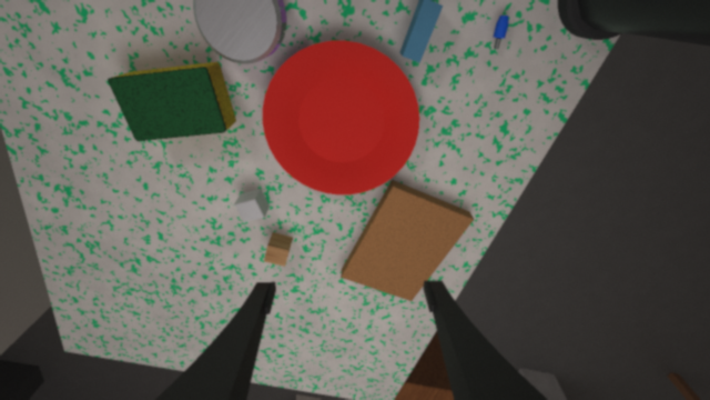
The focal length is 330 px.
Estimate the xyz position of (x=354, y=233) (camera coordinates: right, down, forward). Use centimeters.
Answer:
(-0.1, 5.0, 48.9)

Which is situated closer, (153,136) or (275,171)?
(153,136)

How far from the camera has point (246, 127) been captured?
407 mm

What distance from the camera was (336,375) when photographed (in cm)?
67.2

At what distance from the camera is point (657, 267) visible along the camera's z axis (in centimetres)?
152.5

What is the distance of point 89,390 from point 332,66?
9.178 feet

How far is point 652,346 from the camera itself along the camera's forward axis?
1816 mm

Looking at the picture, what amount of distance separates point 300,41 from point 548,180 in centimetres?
126.1

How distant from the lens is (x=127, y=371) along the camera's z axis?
200.4cm

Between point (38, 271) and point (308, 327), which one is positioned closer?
point (308, 327)

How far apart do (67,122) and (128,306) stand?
1.084 feet

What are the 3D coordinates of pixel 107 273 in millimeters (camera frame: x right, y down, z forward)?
(-406, 121, 537)

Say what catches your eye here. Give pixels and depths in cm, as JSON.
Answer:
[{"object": "can", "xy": [242, 27], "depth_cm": 32.0}, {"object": "plate", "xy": [341, 117], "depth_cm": 39.5}, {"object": "cube", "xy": [252, 205], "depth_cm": 42.9}, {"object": "sponge", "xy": [174, 101], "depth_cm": 35.2}, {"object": "block", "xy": [421, 29], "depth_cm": 32.3}, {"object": "plug", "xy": [500, 30], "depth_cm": 33.9}]

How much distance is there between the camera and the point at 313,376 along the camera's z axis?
0.675 meters

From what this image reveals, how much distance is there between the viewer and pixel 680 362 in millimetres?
1889

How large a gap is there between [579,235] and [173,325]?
1561 mm

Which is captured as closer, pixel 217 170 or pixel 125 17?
pixel 125 17

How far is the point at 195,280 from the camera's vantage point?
54.2 cm
